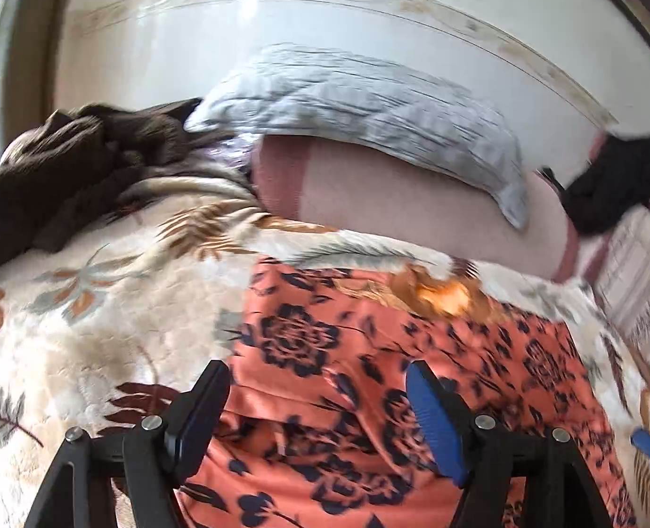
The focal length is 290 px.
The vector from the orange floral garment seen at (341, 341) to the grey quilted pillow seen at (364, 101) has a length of 0.352 m.
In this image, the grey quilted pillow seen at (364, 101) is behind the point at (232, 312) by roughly 0.113 m.
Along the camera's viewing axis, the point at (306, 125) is 0.410 m out.
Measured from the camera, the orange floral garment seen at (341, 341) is 0.248 m away.
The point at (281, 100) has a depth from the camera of 0.390 m.
